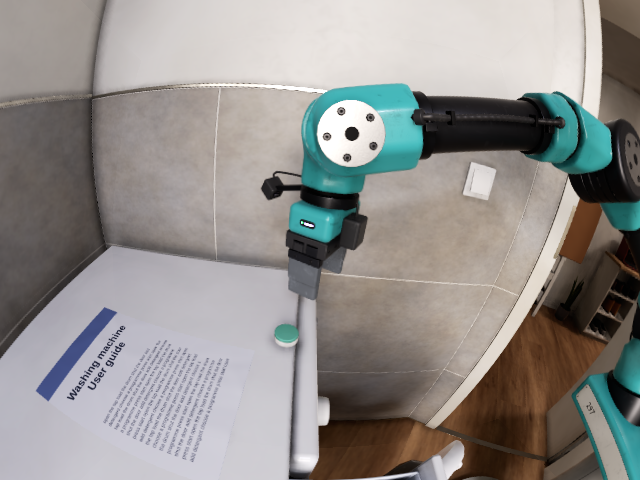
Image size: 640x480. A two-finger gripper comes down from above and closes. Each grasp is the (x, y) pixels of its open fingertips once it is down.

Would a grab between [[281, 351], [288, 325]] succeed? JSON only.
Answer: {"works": true}

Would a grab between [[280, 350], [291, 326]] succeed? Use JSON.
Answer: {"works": true}

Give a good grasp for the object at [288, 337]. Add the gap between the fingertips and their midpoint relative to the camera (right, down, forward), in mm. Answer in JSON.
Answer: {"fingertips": [[267, 336], [305, 339]], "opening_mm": 59, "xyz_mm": [-53, 153, 390]}

